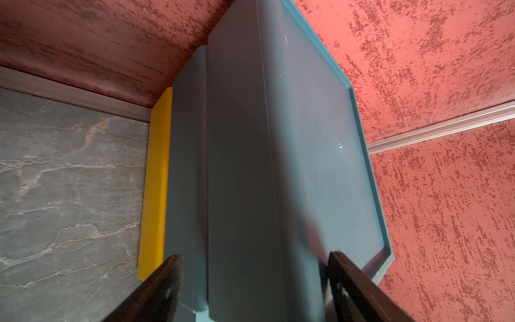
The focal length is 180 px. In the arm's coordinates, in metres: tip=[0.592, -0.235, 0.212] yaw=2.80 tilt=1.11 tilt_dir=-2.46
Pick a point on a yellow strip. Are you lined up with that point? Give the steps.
Yellow strip: at (156, 181)
Going straight down, the gripper lands at: (255, 261)
Offset right in the picture ~ -0.014 m
Offset up in the picture ~ 0.066 m
Picture right, in the arm's axes = (cos(yaw), sin(yaw)) = (cos(2.80), sin(2.80)) = (-0.942, 0.335)
Picture up, in the arm's axes = (-sin(yaw), cos(yaw)) = (-0.335, -0.942)
Move = offset right * picture right + offset up * picture up = -0.014 * (-0.942, 0.335) + 0.066 * (-0.335, -0.942) = (-0.009, -0.067) m
Target = tip + move = (0.592, -0.235) + (-0.009, -0.067) = (0.583, -0.302) m
Length of the move = sqrt((-0.009)**2 + (-0.067)**2) = 0.068 m
Lined up (within 0.02 m)? 0.068 >= 0.02, so no
